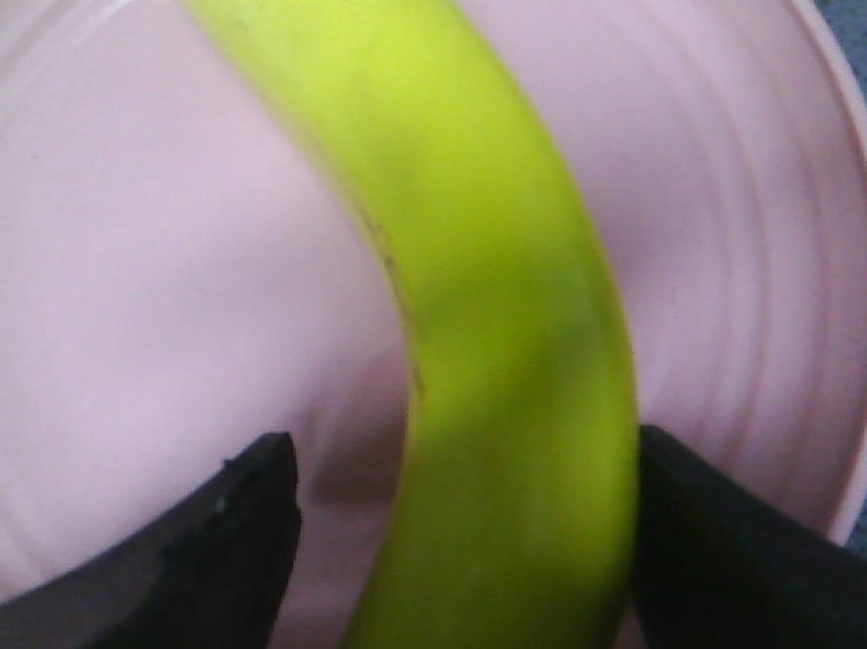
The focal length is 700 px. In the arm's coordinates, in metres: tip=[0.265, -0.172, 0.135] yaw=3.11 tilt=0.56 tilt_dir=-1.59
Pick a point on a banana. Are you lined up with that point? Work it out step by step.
Banana: at (498, 584)
Going straight down, the gripper lands at: (454, 512)
Gap right in the picture ≈ 0.006 m
Gap up in the picture ≈ -0.008 m
Picture right, in the arm's axes = (cos(yaw), sin(yaw)) = (cos(3.11), sin(3.11)) = (-1.000, 0.032)
Picture up, in the arm's axes = (-sin(yaw), cos(yaw)) = (-0.032, -1.000)
Move = gap right × picture right + gap up × picture up = 0.006 × (-1.000, 0.032) + (-0.008) × (-0.032, -1.000) = (-0.006, 0.008) m
Goal = tip + move = (0.265, -0.172) + (-0.006, 0.008) = (0.259, -0.164) m
Length of the move = √((-0.006)² + 0.008²) = 0.010 m
Lined up (within 0.02 m)? 0.010 < 0.02, so yes
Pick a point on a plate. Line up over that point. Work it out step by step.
Plate: at (197, 302)
Going straight down, the gripper lands at: (454, 512)
Gap right in the picture ≈ -0.052 m
Gap up in the picture ≈ 0.038 m
Picture right, in the arm's axes = (cos(yaw), sin(yaw)) = (cos(3.11), sin(3.11)) = (-1.000, 0.032)
Picture up, in the arm's axes = (-sin(yaw), cos(yaw)) = (-0.032, -1.000)
Move = gap right × picture right + gap up × picture up = -0.052 × (-1.000, 0.032) + 0.038 × (-0.032, -1.000) = (0.051, -0.040) m
Goal = tip + move = (0.265, -0.172) + (0.051, -0.040) = (0.316, -0.212) m
Length of the move = √(0.051² + (-0.040)²) = 0.065 m
Lined up already (within 0.02 m)? 0.065 ≥ 0.02, so no
